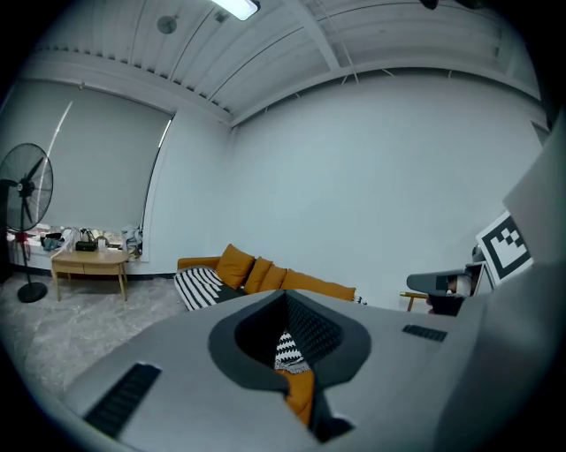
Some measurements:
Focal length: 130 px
Q1. Tell me the distance from the viewpoint to point 246,113.
a: 65.3 inches
b: 142.9 inches
A1. a

Q2. Tell me the distance from the viewpoint to point 265,153.
a: 58.1 inches
b: 95.5 inches
A2. a

Q3. Tell me the distance from the viewpoint to point 369,261.
a: 31.1 inches
b: 17.8 inches
A3. a

Q4. Tell me the distance from the viewpoint to point 382,187.
a: 130.9 inches
b: 269.6 inches
c: 30.8 inches
d: 63.5 inches
A4. c

Q5. Tell me the distance from the viewpoint to point 294,157.
a: 99.7 inches
b: 48.4 inches
A5. b

Q6. Tell me the distance from the viewpoint to point 229,289.
a: 22.7 inches
b: 43.6 inches
A6. b

